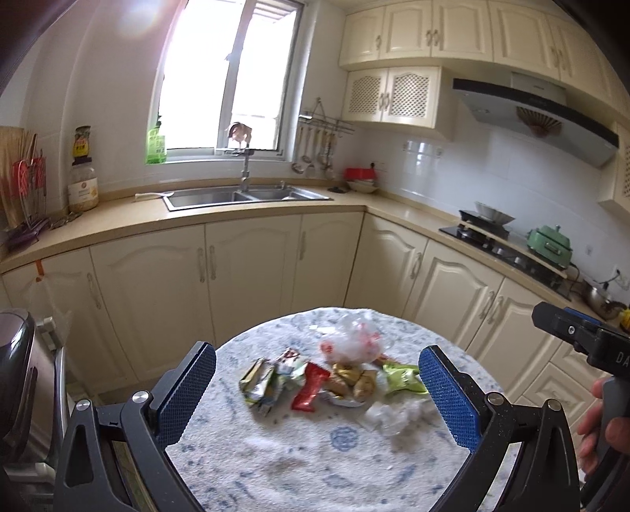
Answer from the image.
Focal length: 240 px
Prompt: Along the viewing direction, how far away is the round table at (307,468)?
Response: 23.4 centimetres.

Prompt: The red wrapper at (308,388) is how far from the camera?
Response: 33.9 centimetres.

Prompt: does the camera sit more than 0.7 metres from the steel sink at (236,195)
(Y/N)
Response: Y.

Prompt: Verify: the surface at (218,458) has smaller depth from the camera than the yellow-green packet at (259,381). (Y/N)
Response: Y.

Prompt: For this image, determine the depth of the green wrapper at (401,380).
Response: 35.5 centimetres.

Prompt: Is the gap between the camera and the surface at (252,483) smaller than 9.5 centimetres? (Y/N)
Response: N.

